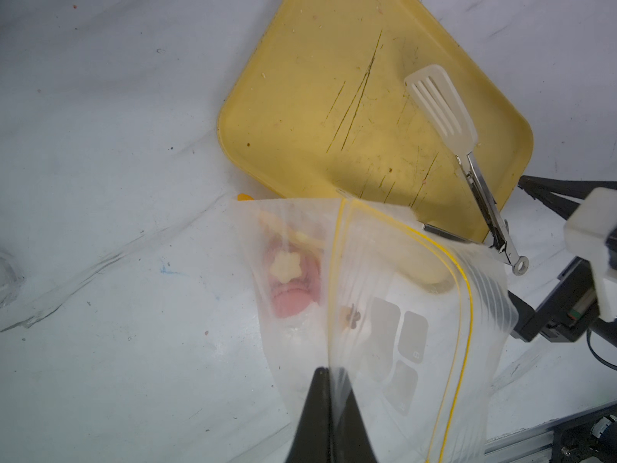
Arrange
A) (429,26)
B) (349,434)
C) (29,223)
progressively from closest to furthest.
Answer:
(349,434) → (29,223) → (429,26)

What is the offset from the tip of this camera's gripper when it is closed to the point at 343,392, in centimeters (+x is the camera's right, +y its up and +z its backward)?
(0.5, 0.4, 1.6)

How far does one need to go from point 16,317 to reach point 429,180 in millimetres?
400

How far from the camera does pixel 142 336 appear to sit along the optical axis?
252 mm

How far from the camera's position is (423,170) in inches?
11.05

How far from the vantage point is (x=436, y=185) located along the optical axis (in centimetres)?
28.7

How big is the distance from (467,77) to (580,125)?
0.621 ft

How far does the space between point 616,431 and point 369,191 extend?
0.558 m

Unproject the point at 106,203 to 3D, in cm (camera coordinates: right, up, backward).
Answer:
(-17.0, 2.2, -23.1)

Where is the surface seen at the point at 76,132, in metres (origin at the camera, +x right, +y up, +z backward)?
(-0.184, 0.074, -0.219)

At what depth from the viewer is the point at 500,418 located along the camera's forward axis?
1.208ft

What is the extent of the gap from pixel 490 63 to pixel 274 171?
26.8 cm

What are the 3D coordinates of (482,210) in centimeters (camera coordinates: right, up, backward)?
(18.6, 2.1, -26.6)

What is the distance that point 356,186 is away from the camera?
0.268m

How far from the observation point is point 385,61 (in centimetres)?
25.5

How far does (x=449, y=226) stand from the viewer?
29.9 centimetres

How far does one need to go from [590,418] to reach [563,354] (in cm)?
14.0

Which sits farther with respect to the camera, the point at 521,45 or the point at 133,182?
the point at 521,45

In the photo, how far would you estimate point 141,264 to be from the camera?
243 mm

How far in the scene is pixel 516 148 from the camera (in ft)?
0.979

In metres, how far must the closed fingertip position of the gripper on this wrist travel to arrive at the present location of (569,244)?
0.160

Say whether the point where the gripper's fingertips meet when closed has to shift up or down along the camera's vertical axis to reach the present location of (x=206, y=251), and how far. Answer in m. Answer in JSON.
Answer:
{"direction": "up", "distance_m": 0.033}

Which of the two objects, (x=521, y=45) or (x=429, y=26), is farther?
(x=521, y=45)

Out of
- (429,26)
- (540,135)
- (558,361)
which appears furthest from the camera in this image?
(558,361)

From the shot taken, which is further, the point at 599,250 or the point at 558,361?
the point at 558,361

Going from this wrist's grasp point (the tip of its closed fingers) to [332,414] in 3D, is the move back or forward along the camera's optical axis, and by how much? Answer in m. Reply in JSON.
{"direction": "back", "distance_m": 0.023}

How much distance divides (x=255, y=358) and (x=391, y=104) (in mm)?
285
